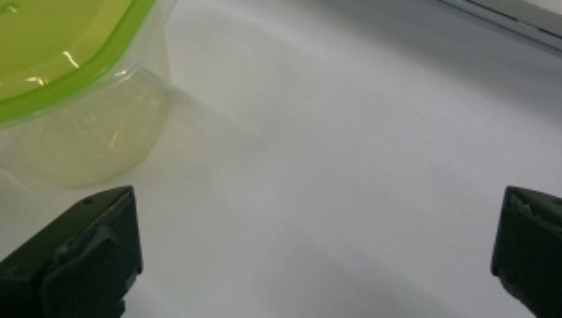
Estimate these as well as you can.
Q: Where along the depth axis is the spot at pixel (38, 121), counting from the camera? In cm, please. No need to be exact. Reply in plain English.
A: It's roughly 19 centimetres from the lens.
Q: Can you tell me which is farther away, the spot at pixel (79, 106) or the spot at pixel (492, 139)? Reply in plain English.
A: The spot at pixel (79, 106).
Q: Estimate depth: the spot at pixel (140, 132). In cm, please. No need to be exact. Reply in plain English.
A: It's 18 centimetres away.
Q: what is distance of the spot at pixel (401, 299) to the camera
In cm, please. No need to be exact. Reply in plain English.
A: Somewhere near 13 centimetres.
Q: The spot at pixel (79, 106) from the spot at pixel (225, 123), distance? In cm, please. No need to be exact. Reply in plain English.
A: It's about 7 centimetres.
